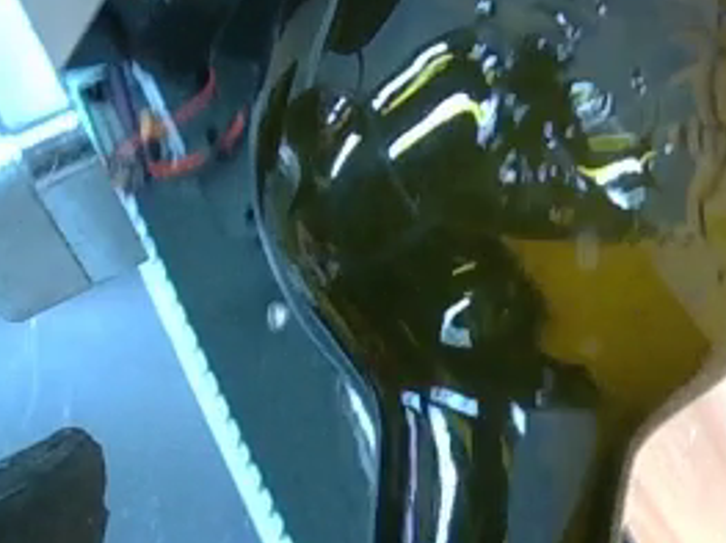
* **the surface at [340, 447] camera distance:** 47 centimetres
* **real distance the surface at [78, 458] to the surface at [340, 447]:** 33 centimetres
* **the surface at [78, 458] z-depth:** 14 centimetres
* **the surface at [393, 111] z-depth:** 13 centimetres
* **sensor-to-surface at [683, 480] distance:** 40 centimetres
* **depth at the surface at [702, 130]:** 13 centimetres
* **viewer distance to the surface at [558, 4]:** 13 centimetres
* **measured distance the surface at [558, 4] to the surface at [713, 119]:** 2 centimetres
